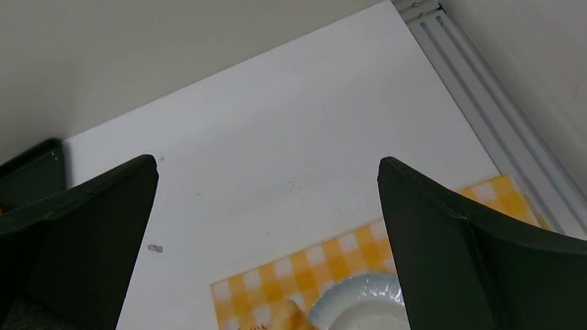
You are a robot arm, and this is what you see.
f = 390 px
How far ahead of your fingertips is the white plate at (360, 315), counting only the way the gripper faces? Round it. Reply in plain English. Ignoring sideways offset, the white plate at (360, 315) is ahead of the fingertips along the gripper's axis by 4 cm.
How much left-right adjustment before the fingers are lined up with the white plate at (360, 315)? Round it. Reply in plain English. The lateral offset of the white plate at (360, 315) from the gripper fingertips is 11 cm right.
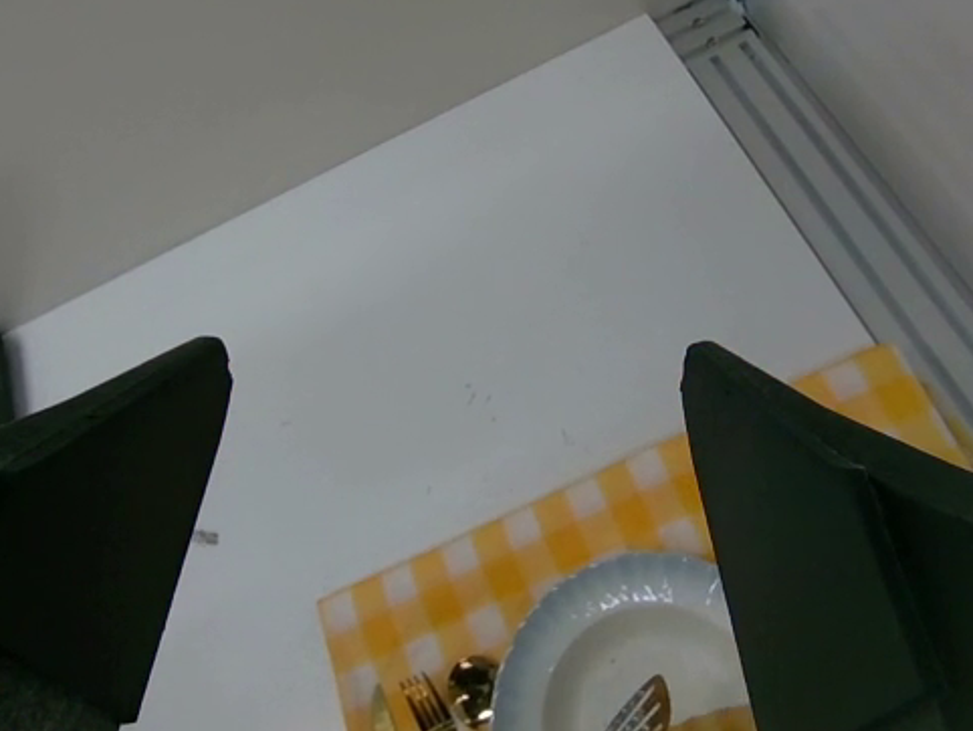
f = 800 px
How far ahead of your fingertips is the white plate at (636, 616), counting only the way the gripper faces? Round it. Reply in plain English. Ignoring sideways offset, the white plate at (636, 616) is ahead of the fingertips along the gripper's axis by 7 cm.
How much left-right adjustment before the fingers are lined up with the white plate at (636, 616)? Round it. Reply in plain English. The lateral offset of the white plate at (636, 616) from the gripper fingertips is 11 cm right.
